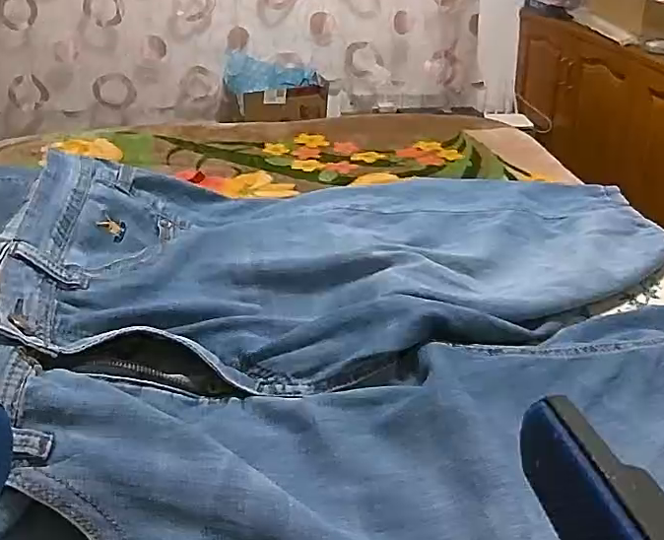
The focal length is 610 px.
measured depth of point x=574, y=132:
1.96 m
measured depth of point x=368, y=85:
2.16 m
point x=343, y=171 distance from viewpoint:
1.31 m
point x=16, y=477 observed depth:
0.23 m
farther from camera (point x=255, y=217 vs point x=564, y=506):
point x=255, y=217
